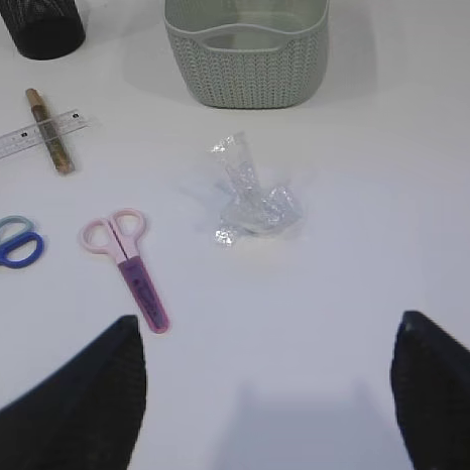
The pink scissors at x=127, y=264 is fixed in place; which horizontal direction should the basket at x=247, y=56 be shifted to reach it?
(A) right (B) left
(B)
As seen in the frame, should the basket at x=247, y=56 be carried up or down to reach the pink scissors at x=127, y=264?
(A) up (B) down
(B)
